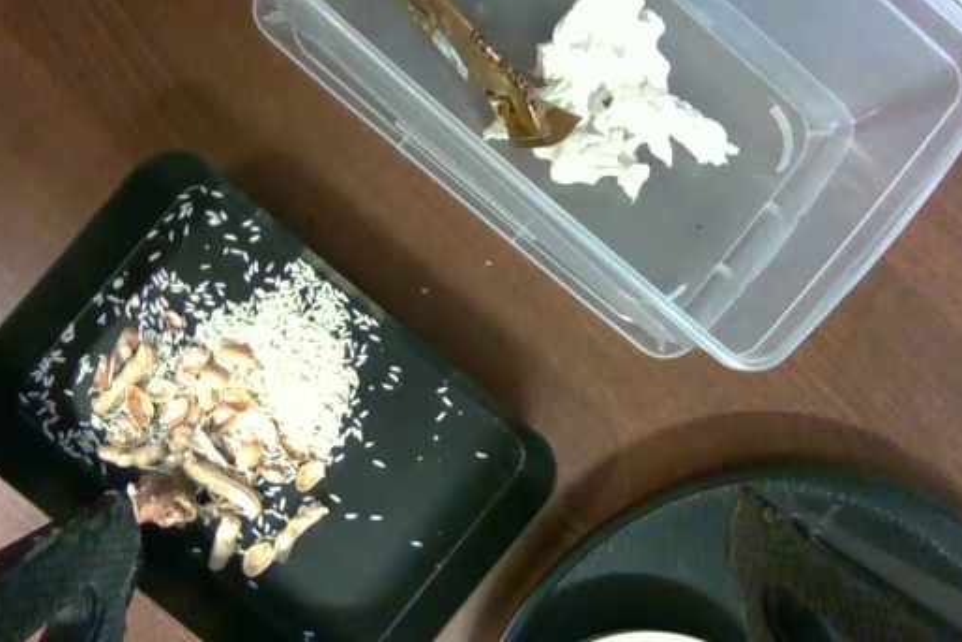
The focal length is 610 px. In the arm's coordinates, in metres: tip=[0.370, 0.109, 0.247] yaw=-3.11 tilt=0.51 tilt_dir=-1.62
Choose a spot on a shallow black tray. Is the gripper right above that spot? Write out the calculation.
Shallow black tray: at (365, 586)
Where the gripper would land: (417, 392)
Offset right in the image ≈ -0.028 m
Offset up in the image ≈ -0.110 m
Image right, in the arm's axes = (cos(yaw), sin(yaw)) = (cos(-3.11), sin(-3.11)) = (-1.000, -0.032)
Image up, in the arm's axes = (-sin(yaw), cos(yaw)) = (0.032, -1.000)
Move = offset right × image right + offset up × image up = -0.028 × (-1.000, -0.032) + (-0.110) × (0.032, -1.000) = (0.024, 0.111) m
Target = tip + move = (0.370, 0.109) + (0.024, 0.111) = (0.394, 0.220) m
Distance to move = √(0.024² + 0.111²) = 0.114 m
Lined up (within 0.02 m)? 0.114 ≥ 0.02, so no
